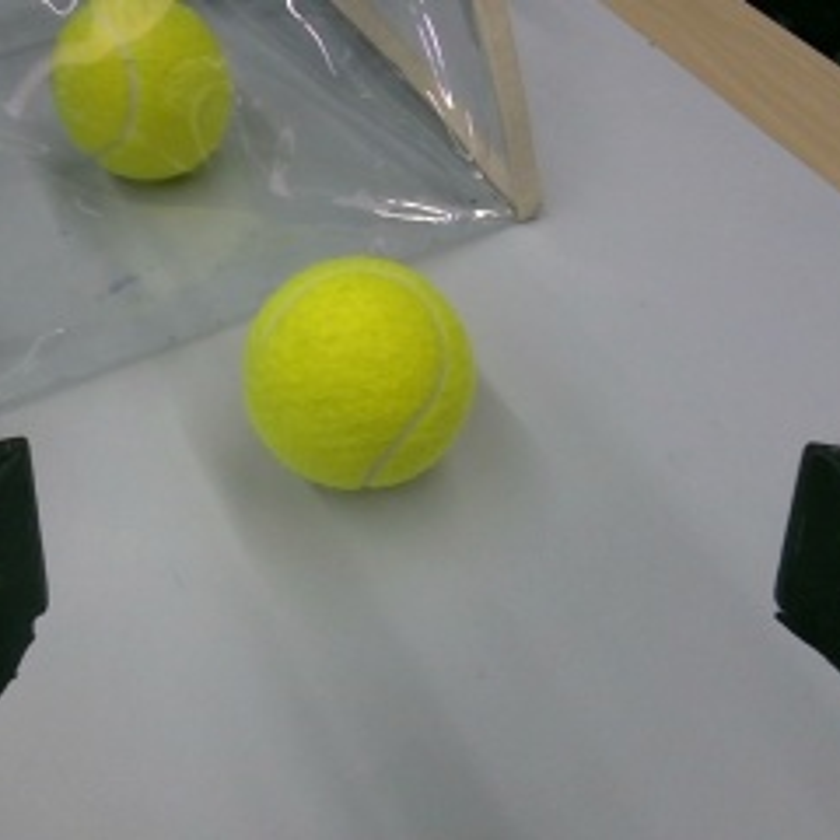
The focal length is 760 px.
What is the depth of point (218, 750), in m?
0.201
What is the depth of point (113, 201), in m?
0.306
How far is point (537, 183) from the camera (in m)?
0.292
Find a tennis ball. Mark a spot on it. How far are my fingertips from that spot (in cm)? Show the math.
Where the fingertips would meet: pixel (405, 463), depth ≈ 11.2 cm
Tennis ball: pixel (358, 365), depth ≈ 19.1 cm
Ahead = object depth - fingertip depth = 19.1 - 11.2 = 7.9 cm
Right of the fingertips ≈ -0.5 cm
Down from the fingertips ≈ -2.0 cm
Total distance = sqrt(ahead^2 + right^2 + down^2) = sqrt(7.9^2 + (-0.5)^2 + (-2.0)^2) = 8.2 cm
